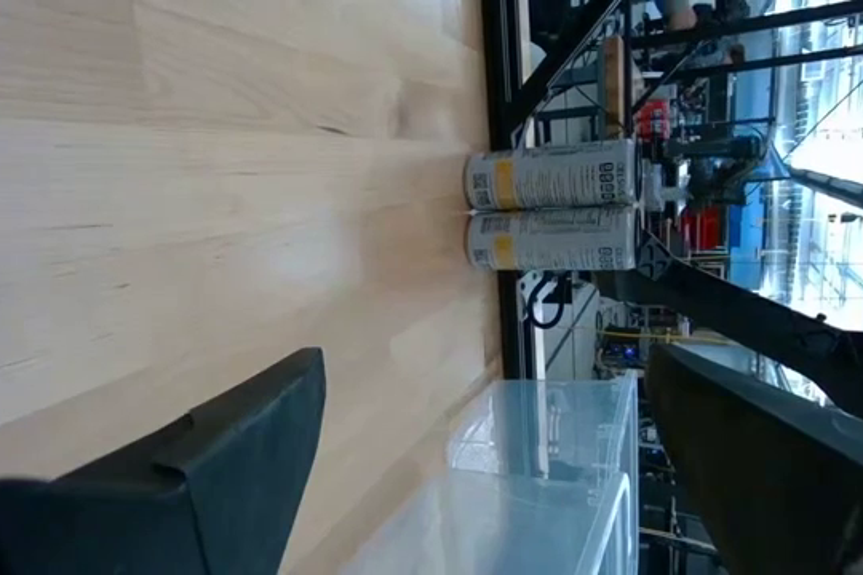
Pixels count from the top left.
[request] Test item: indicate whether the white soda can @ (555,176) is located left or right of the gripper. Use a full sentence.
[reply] The white soda can @ (555,176) is positioned to the gripper's right.
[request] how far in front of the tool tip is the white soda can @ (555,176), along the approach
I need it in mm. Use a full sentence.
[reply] The remaining forward travel before the fingers are even with the white soda can @ (555,176) is 359 mm.
